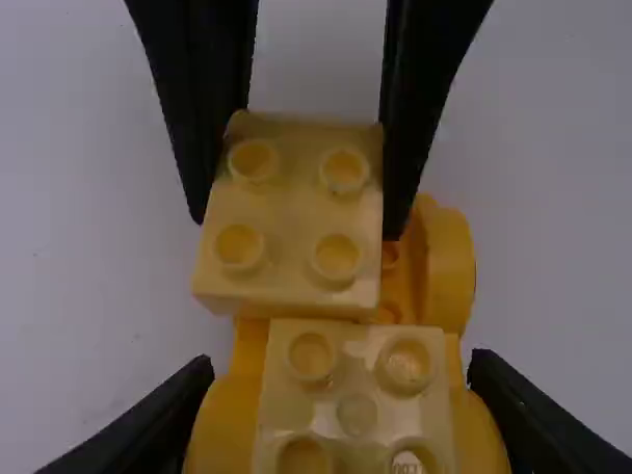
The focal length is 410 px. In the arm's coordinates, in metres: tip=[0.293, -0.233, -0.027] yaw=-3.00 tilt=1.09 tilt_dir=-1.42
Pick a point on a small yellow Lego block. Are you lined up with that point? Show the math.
Small yellow Lego block: pixel (354, 395)
Where the gripper would land if lowered vertically: (343, 375)
Gap right in the image ≈ 0.002 m
Gap up in the image ≈ -0.010 m
Image right, in the arm's axes = (cos(yaw), sin(yaw)) = (cos(-3.00), sin(-3.00)) = (-0.990, -0.141)
Image up, in the arm's axes = (-sin(yaw), cos(yaw)) = (0.141, -0.990)
Move = gap right × image right + gap up × image up = 0.002 × (-0.990, -0.141) + (-0.010) × (0.141, -0.990) = (-0.003, 0.010) m
New position = tip + move = (0.293, -0.233) + (-0.003, 0.010) = (0.290, -0.223) m
Length of the move = √((-0.003)² + 0.010²) = 0.010 m
Lined up (within 0.02 m)? 0.010 < 0.02, so yes
